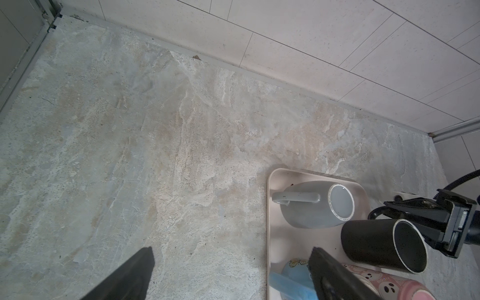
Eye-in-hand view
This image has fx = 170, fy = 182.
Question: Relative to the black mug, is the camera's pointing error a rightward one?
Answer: No

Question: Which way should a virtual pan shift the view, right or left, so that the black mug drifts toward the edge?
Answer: Left

